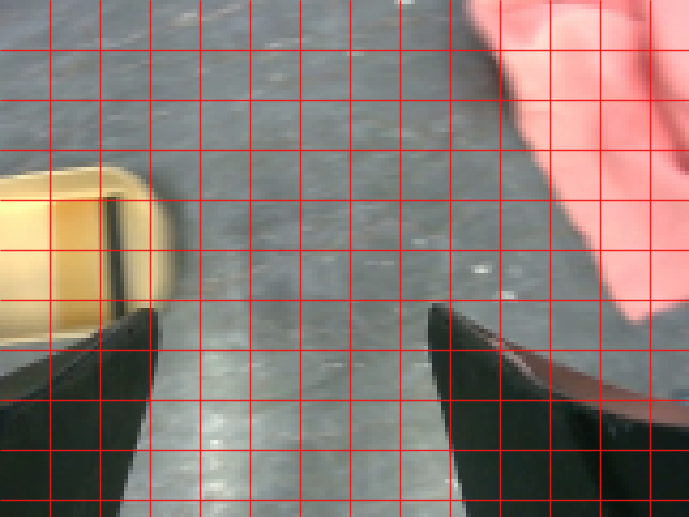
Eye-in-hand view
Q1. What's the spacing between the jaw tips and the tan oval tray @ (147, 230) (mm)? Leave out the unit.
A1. 193

